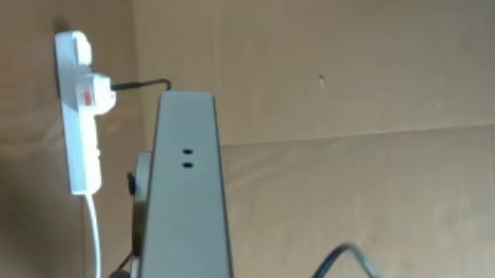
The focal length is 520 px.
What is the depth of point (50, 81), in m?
0.635
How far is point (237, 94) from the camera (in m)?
1.048
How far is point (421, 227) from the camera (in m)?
0.986
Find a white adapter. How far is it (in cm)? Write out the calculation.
Location: (85, 92)
Edges: (80, 32), (98, 187)
Apparent size = √((98 − 80)² + (187 − 32)²) = 156 px
Actual size ≈ 20.5 cm
Depth = focal length × actual size / apparent size = 520 × 20.5 / 156 = 68.3 cm
